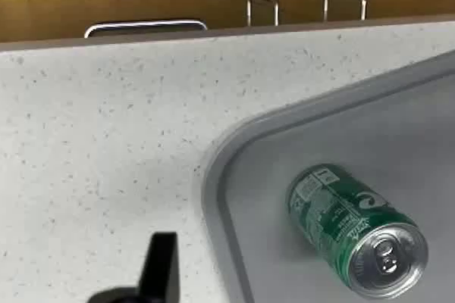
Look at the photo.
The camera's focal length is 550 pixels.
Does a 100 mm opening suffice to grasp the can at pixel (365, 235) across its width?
Yep.

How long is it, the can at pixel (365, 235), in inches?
About 4.4 in.

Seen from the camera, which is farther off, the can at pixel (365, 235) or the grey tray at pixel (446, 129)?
The grey tray.

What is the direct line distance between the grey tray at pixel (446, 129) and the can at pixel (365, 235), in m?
About 0.164 m.

